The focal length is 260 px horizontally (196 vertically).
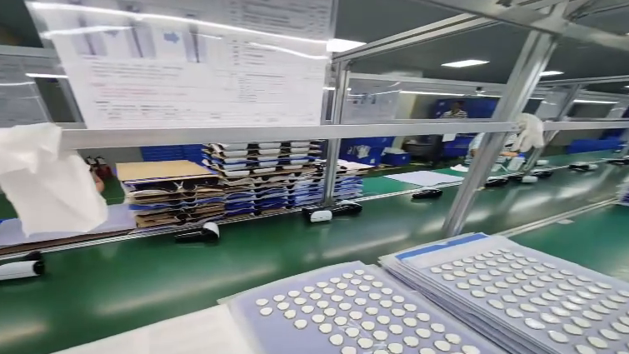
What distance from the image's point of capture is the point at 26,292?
0.60 meters

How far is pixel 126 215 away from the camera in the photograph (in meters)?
0.94

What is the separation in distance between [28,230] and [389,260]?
2.498ft

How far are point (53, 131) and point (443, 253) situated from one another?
881 mm

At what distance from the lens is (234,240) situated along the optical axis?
1195 mm

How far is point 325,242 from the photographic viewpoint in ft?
5.18

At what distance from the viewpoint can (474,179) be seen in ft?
2.72

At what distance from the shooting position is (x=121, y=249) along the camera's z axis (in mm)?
862

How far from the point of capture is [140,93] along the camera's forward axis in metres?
0.30

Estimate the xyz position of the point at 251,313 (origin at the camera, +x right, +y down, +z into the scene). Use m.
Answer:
(-0.129, 0.375, 0.468)

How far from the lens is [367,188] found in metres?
2.01

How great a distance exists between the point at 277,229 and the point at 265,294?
79.1 centimetres

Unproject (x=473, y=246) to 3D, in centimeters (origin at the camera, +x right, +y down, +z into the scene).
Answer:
(48.2, 28.5, 83.7)

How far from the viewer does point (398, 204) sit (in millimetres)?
1886

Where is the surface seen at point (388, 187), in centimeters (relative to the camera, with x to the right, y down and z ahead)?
(53.8, 11.7, 208.3)
